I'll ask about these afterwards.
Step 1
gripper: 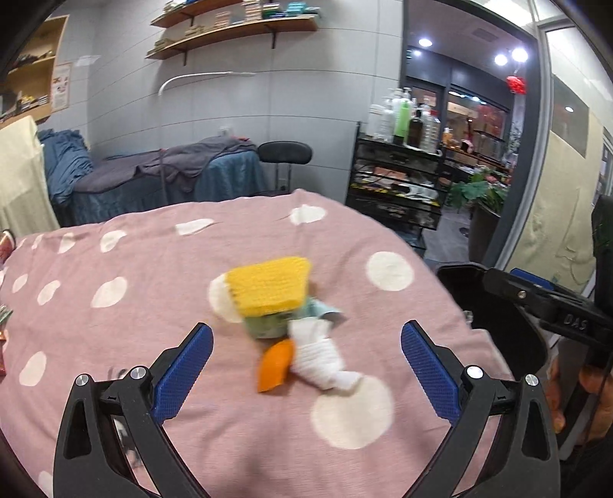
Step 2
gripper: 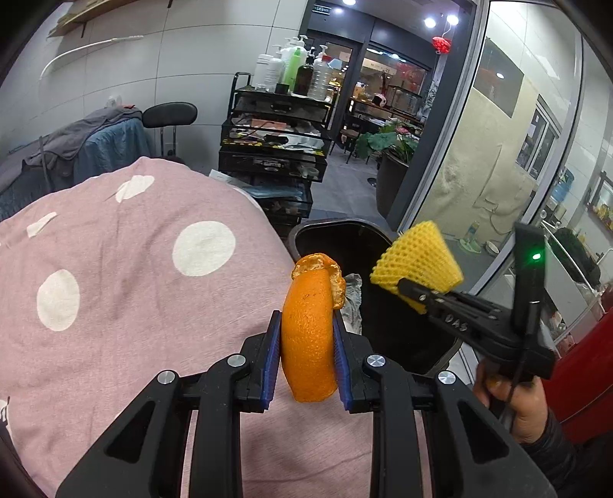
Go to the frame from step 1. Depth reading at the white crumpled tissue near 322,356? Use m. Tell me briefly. 0.187 m from the camera.
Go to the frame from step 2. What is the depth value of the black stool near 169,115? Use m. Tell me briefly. The camera is 0.871 m from the black stool near 169,115.
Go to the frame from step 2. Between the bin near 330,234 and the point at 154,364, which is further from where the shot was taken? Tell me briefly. Farther: the bin near 330,234
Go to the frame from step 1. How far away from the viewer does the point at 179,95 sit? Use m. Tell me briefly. It's about 1.203 m away.
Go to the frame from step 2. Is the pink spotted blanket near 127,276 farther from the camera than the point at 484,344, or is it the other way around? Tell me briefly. the pink spotted blanket near 127,276
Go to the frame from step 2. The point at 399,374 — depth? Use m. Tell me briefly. Maybe 0.068 m.
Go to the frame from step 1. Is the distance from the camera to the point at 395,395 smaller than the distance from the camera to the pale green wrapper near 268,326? Yep
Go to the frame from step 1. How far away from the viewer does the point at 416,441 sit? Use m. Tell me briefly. Roughly 0.113 m.
